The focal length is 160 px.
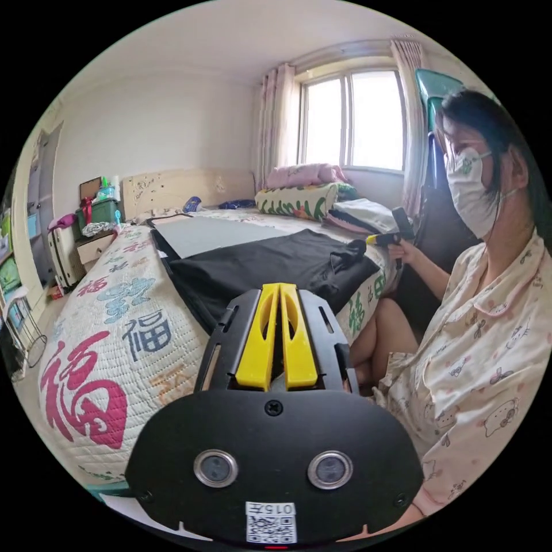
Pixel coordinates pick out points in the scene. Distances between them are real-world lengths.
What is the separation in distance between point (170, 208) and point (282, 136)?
6.748 ft

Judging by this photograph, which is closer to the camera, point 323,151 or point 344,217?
point 344,217

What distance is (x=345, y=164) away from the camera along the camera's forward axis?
1.829m

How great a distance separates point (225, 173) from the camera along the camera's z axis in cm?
254.3

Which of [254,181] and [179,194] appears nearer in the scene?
[179,194]

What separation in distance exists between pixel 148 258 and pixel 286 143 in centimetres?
264.7

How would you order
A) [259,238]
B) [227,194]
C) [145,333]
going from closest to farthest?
[145,333]
[259,238]
[227,194]

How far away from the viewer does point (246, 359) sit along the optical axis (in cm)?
6.8

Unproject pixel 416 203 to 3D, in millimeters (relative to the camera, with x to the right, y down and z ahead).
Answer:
(1348, -761, 1137)

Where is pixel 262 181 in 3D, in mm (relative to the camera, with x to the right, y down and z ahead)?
(-308, -1784, 2590)

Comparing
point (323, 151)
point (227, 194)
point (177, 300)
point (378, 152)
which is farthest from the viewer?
point (227, 194)

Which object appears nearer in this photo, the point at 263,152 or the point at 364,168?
the point at 364,168

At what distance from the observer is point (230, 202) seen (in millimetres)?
2460

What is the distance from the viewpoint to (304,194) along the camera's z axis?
1455 mm

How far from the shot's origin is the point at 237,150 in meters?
2.470

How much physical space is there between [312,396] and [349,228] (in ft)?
3.724

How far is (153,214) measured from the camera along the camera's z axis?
1708 millimetres

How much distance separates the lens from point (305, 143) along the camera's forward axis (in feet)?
7.025

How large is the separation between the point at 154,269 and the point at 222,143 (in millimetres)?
3150

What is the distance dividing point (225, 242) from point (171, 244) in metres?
0.277

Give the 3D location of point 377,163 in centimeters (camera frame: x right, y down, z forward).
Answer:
(127.3, -153.0, 152.5)

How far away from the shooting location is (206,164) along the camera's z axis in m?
2.254

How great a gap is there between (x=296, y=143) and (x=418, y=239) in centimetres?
252.5
